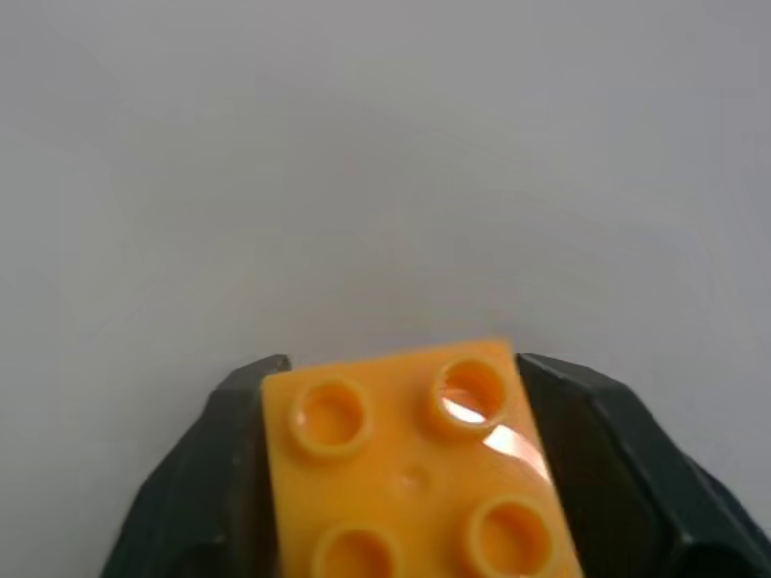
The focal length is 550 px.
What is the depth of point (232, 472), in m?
0.066
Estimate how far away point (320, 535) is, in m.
0.066
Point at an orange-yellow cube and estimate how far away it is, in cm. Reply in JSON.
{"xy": [421, 523], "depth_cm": 6.6}
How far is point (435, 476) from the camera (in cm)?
6.9
